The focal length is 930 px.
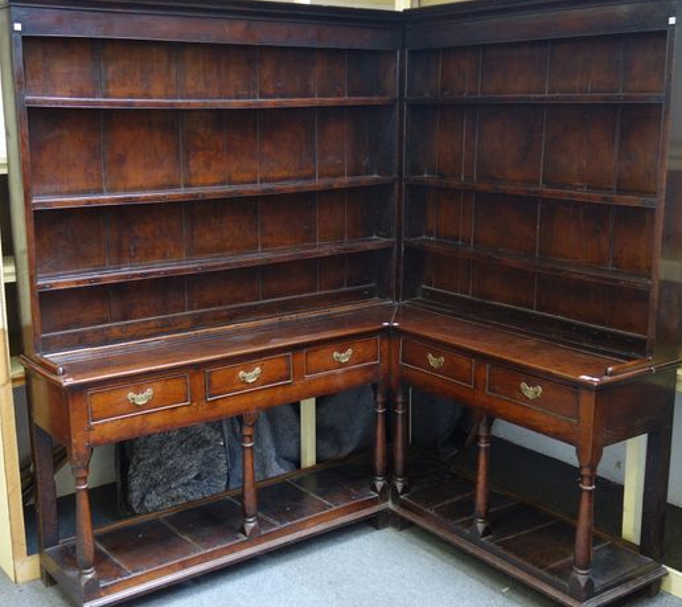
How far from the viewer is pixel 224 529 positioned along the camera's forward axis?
10.3 feet

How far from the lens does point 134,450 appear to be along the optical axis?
3.46m

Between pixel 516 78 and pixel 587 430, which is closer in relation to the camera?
pixel 587 430

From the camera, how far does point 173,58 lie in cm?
301

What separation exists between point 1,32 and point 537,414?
6.32ft

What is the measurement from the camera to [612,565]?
287cm

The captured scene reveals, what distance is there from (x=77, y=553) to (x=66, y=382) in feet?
1.85

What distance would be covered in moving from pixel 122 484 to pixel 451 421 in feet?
4.66

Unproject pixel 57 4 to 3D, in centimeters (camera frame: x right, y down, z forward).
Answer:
(-81, -86, 267)

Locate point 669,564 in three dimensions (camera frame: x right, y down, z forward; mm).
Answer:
(1105, 876, 3089)

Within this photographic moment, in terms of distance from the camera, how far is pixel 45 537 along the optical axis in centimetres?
301

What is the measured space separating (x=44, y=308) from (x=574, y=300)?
5.62ft

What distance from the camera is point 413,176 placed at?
3.48 m

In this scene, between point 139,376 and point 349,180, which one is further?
point 349,180

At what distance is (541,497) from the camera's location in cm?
365

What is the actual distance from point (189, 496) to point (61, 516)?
0.48 meters

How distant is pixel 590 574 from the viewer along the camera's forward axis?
278 cm

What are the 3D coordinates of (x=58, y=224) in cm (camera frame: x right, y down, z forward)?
(-89, -25, 293)

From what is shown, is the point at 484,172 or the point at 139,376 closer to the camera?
the point at 139,376

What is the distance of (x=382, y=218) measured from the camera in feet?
11.8

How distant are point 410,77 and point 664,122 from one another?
1.13 meters
